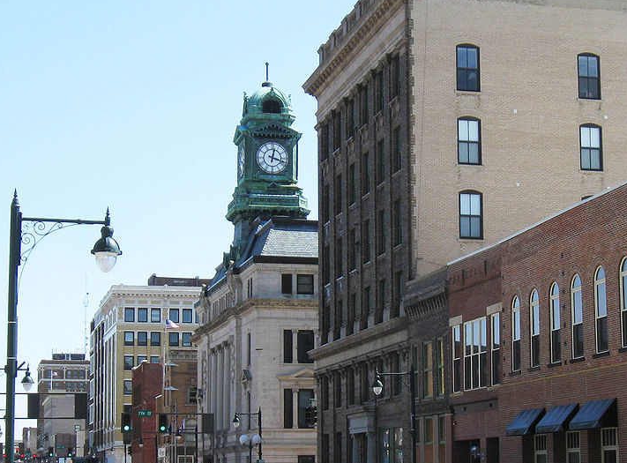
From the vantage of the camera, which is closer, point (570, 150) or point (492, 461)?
point (492, 461)

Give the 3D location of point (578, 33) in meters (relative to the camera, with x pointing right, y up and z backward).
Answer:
(12.79, 9.52, -61.64)

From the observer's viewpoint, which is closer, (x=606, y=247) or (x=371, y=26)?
(x=606, y=247)

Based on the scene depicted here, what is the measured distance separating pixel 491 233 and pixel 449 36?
960 cm

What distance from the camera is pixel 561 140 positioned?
61029mm

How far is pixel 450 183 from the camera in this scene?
60.5 m

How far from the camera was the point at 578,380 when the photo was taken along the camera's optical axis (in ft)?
132

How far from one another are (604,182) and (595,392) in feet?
77.1

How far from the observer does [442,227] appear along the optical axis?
6023 centimetres

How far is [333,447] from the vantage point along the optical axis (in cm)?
7293

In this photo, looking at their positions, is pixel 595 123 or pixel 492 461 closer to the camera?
pixel 492 461

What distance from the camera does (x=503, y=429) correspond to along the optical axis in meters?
46.5

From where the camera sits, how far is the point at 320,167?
76232mm

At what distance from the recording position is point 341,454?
71.7m

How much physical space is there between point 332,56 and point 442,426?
25250 mm

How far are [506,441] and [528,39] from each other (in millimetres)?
22856

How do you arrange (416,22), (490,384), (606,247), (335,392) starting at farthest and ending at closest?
(335,392), (416,22), (490,384), (606,247)

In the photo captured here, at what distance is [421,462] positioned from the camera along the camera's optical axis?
2264 inches

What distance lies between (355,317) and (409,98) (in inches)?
569

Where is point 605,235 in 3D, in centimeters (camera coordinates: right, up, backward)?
(877, -11, -3837)

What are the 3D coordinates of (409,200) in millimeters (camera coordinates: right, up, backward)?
(4523, 1452, -60124)

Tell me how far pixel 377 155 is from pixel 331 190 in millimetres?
8629

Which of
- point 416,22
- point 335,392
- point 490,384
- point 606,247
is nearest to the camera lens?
point 606,247
